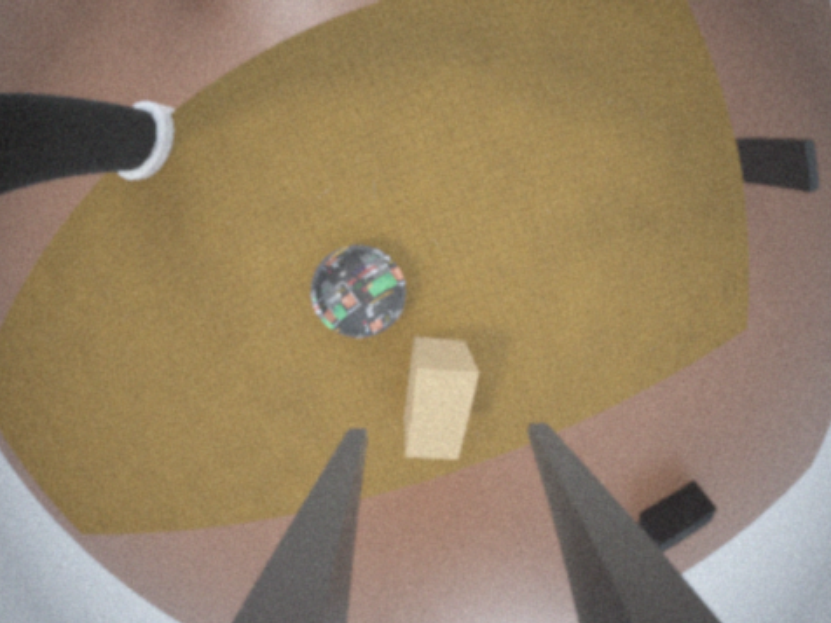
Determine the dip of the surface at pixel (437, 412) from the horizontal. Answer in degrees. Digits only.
0

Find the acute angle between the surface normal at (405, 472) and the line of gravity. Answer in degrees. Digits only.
0

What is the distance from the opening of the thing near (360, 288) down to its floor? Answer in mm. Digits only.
21

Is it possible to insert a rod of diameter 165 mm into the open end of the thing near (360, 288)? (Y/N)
N

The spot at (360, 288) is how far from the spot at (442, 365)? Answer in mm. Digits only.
115

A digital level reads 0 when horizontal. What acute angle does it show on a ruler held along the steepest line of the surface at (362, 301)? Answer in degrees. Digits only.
1

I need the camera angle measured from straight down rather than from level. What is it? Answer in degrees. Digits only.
19

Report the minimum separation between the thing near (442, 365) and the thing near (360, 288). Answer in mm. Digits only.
33

